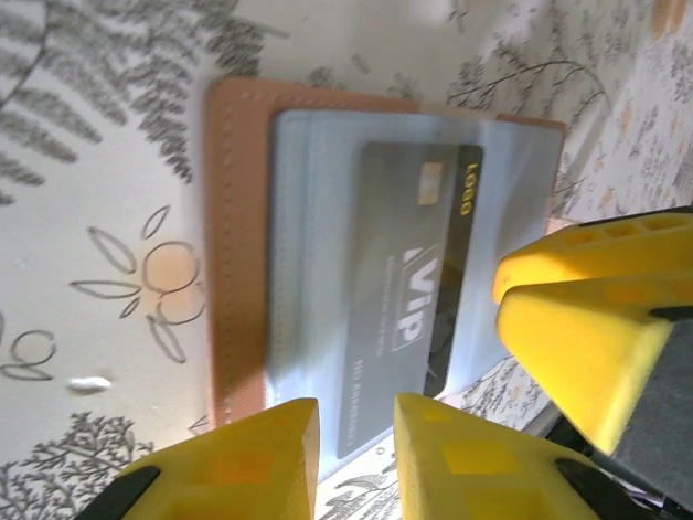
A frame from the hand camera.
1. camera to the card at pixel (417,280) distance pls
Write numbers in words.
thirteen centimetres
2. Which is closest to the camera between the surface at (455,98) and the surface at (264,98)?
the surface at (264,98)
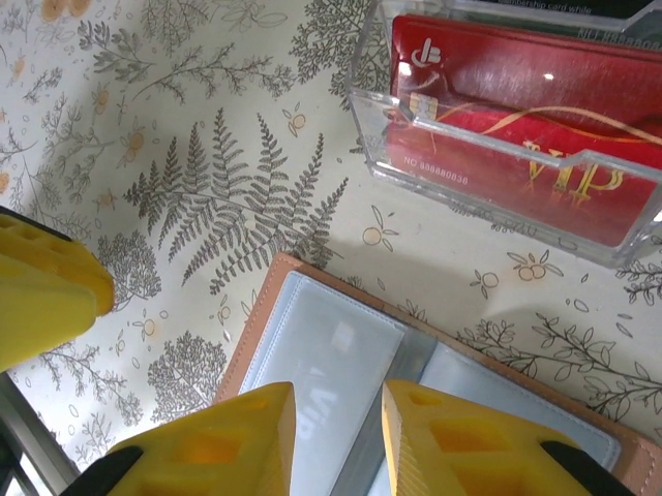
3. camera to the surface at (425,177) distance pls
Write numbers in words.
sixteen centimetres
4. Which is closest to the camera between the surface at (592,100) and the surface at (431,308)?
the surface at (592,100)
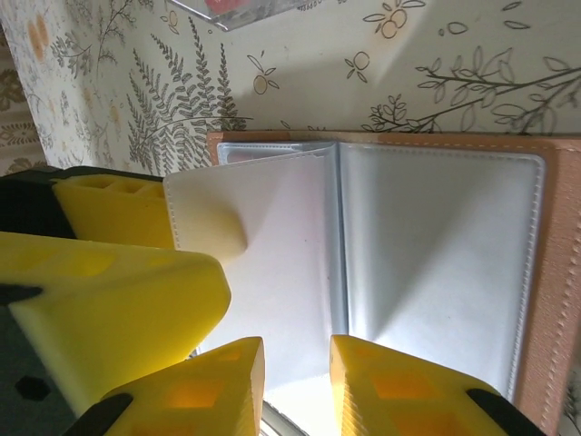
5. camera to the surface at (191,156) distance pls
Write numbers in words.
twenty-one centimetres
6. Which is closest to the camera between the surface at (371,136) and the surface at (18,399)?
the surface at (18,399)
